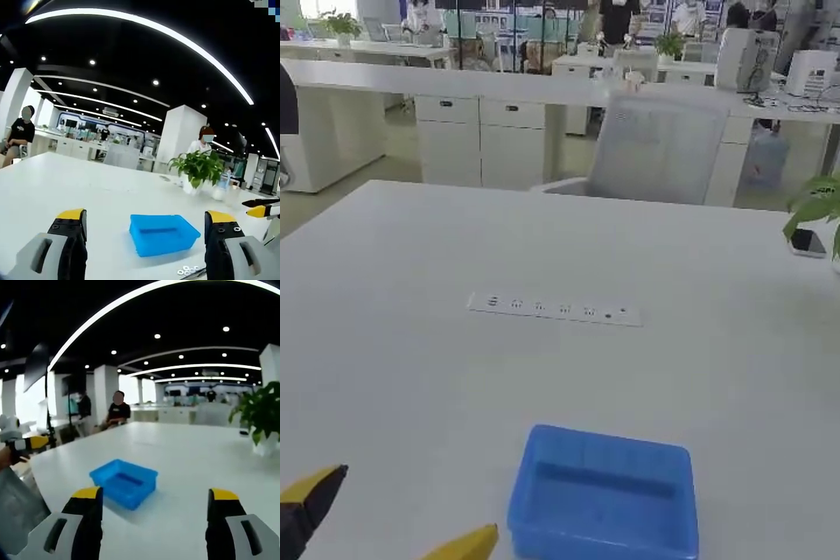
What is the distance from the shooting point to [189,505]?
22.5 cm

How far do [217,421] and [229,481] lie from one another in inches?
54.65

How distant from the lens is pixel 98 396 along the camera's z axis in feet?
13.93

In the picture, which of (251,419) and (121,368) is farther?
(121,368)

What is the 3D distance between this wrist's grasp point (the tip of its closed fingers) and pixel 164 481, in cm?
25.6

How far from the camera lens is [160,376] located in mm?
5435

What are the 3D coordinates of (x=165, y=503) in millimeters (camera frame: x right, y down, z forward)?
(59, 203, 248)

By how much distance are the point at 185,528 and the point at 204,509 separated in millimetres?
71

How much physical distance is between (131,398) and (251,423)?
17.328 ft

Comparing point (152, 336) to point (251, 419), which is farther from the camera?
point (152, 336)

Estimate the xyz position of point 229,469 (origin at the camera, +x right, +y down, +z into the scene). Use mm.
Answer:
(318, 172, 328)

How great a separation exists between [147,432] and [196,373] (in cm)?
496.9

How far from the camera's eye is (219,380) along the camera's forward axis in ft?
14.41

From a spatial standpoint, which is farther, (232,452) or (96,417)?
(96,417)

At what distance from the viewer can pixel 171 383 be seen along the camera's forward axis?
5.43m

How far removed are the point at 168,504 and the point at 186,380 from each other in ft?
18.19

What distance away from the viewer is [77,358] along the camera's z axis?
130.92 inches

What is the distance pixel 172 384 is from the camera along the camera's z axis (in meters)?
5.39

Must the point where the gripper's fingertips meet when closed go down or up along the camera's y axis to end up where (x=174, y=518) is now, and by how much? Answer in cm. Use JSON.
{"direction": "down", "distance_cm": 13.9}

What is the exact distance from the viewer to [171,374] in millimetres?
5223

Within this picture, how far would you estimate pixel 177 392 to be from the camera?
17.405ft

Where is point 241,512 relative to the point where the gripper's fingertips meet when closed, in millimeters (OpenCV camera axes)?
(44, -15, -80)

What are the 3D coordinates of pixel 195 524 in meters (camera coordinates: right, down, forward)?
(0.107, 0.212, 0.164)

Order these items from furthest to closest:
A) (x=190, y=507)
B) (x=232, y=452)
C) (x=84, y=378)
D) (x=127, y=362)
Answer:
(x=127, y=362) → (x=84, y=378) → (x=232, y=452) → (x=190, y=507)

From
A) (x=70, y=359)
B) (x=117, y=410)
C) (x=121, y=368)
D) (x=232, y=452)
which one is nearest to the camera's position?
(x=232, y=452)

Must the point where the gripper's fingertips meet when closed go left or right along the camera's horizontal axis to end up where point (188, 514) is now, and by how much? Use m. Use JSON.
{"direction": "right", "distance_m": 0.084}

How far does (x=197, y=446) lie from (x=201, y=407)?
1.14 metres
